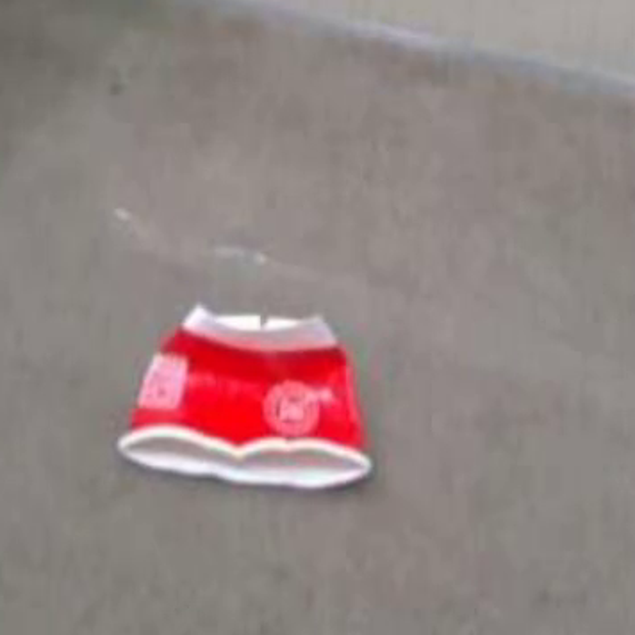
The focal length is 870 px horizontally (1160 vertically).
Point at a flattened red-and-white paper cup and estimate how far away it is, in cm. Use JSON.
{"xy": [248, 420], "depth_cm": 60.3}
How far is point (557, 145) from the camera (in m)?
0.947
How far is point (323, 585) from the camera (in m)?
0.526
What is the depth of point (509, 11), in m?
1.073
